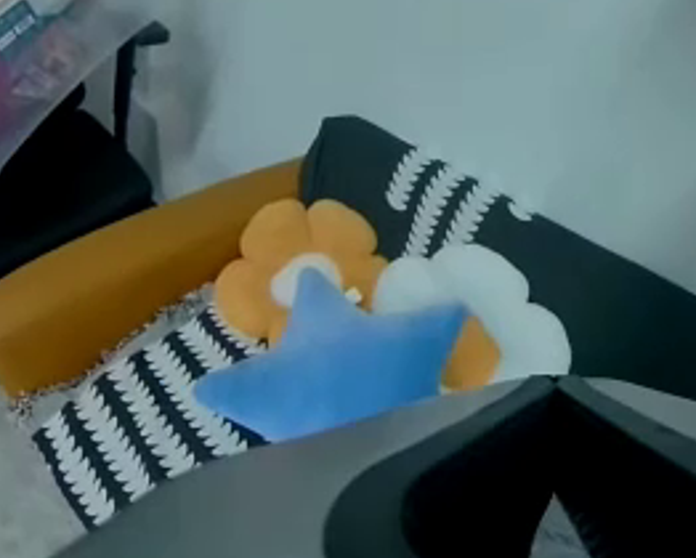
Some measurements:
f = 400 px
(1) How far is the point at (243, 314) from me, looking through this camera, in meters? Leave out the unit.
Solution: 0.692
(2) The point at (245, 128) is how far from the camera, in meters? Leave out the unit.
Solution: 1.064
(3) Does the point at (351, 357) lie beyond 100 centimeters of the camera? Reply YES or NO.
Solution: NO
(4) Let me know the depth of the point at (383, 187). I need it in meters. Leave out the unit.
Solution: 0.711
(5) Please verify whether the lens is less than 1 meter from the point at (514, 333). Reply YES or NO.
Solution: YES
